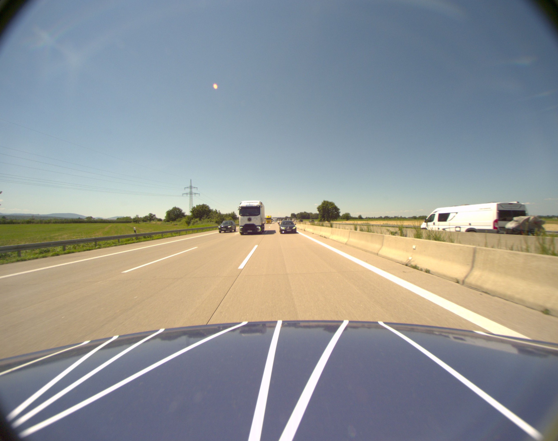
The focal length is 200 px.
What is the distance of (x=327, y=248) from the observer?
35.5 feet

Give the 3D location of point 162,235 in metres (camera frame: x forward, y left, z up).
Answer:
(21.49, 12.93, -1.42)

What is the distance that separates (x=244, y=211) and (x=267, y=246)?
1137 cm

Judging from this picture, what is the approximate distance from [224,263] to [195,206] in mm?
77449

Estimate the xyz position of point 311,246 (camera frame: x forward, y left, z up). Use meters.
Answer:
(11.69, -1.85, -1.41)

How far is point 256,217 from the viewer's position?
2168 centimetres

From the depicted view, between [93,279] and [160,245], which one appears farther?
[160,245]

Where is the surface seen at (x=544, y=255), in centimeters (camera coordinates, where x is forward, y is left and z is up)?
(466, -628, -77)

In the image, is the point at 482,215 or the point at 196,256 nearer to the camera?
the point at 196,256

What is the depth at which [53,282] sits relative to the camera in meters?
5.94

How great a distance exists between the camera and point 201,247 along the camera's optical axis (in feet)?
41.6

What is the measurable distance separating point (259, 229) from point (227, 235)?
4171mm

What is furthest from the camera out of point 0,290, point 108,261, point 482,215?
point 482,215

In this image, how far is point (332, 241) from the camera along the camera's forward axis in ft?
44.6

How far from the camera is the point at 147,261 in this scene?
872 centimetres

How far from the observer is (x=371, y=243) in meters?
8.43

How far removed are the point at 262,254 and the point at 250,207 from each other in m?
12.9

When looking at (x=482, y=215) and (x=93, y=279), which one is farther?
(x=482, y=215)

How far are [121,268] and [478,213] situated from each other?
19455 millimetres

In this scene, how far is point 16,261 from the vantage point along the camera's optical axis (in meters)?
9.10

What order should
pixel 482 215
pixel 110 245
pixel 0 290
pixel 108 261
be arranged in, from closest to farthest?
pixel 0 290 → pixel 108 261 → pixel 482 215 → pixel 110 245

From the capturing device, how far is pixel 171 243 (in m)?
16.0

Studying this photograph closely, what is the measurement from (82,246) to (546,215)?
28.8 m
